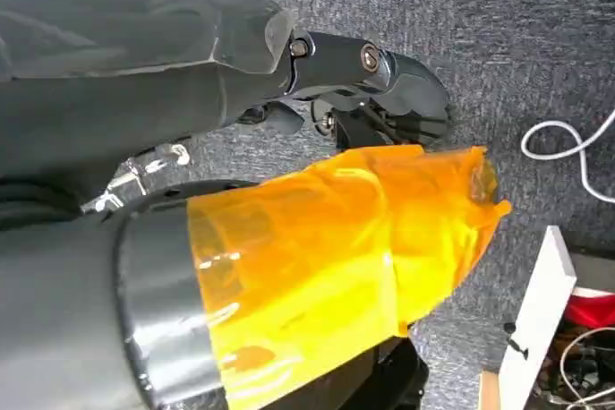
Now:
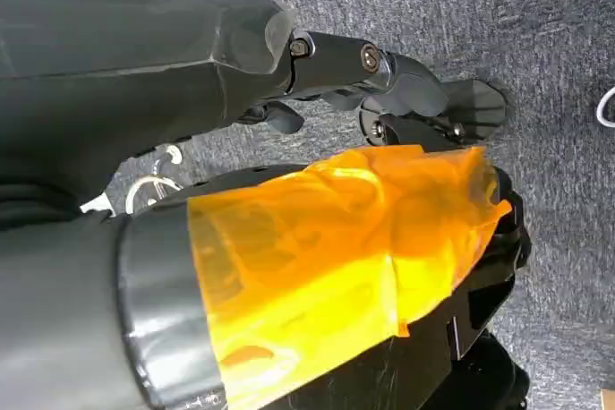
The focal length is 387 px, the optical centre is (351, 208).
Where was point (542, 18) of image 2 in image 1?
[493, 49]
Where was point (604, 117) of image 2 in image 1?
[527, 148]
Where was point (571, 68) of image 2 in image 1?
[508, 99]
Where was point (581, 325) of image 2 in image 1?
[476, 318]
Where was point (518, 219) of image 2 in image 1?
hidden
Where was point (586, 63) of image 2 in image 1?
[521, 97]
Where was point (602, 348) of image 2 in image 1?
[489, 338]
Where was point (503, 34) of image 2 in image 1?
[457, 55]
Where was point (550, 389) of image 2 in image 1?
[442, 368]
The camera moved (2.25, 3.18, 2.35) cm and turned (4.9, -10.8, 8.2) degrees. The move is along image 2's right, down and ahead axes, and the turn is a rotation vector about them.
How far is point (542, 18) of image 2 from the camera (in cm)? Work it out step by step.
Same point in image 1: (493, 49)
Lens distortion: small
Without the rotation = (493, 49) rotated by (-4.9, 10.8, -8.2) degrees = (552, 50)
Shift in y = 50 − 18 = 32 px
Pixels from centre = 50 − 208 = -158 px
Depth = (focal length × move down − pixels from centre × move ahead) ÷ shift = (387 × 3.18 − (-158) × 2.35) ÷ 32 = (1230.66 − (-371.3)) ÷ 32 = 1601.96 ÷ 32 = 50.1 cm
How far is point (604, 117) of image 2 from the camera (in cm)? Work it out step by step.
Same point in image 1: (527, 148)
Lens distortion: small
Without the rotation = (527, 148) rotated by (-4.9, 10.8, -8.2) degrees = (612, 144)
Shift in y = 144 − 117 = 27 px
Pixels from centre = 144 − 208 = -64 px
Depth = (focal length × move down − pixels from centre × move ahead) ÷ shift = (387 × 3.18 − (-64) × 2.35) ÷ 27 = (1230.66 − (-150.4)) ÷ 27 = 1381.06 ÷ 27 = 51.2 cm
